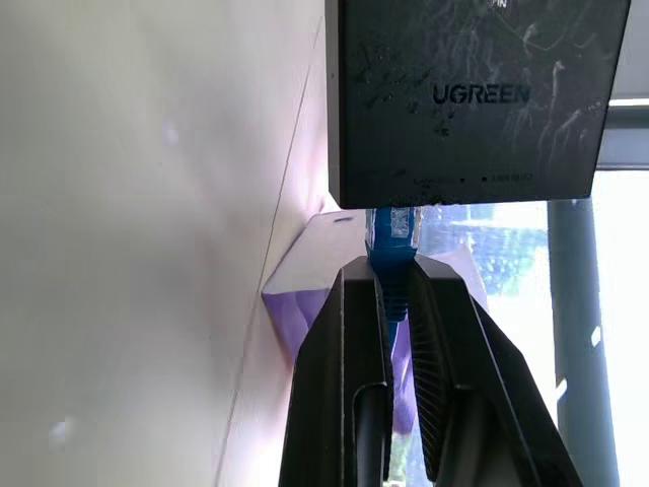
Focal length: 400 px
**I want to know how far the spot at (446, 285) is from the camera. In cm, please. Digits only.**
7.2

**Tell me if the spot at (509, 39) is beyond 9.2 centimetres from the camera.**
No

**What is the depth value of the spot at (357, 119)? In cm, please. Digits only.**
6.5

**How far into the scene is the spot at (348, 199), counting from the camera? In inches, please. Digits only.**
2.8

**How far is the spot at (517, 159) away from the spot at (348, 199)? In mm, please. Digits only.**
30

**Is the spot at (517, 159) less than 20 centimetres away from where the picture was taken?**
Yes

